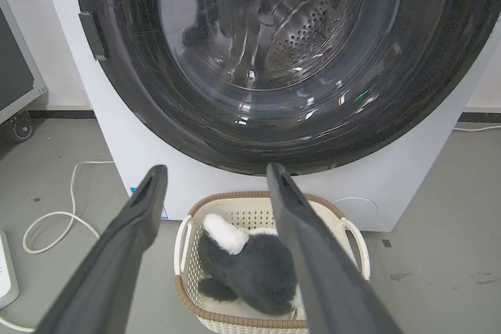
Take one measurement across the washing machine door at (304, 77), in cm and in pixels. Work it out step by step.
Actual size ~ 46.3 cm
Opposite edges: (107, 77), (462, 77)
Apparent size = 462 - 107 = 355 px
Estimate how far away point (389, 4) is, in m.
0.308
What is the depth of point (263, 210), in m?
0.521
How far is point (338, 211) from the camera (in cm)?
46.3
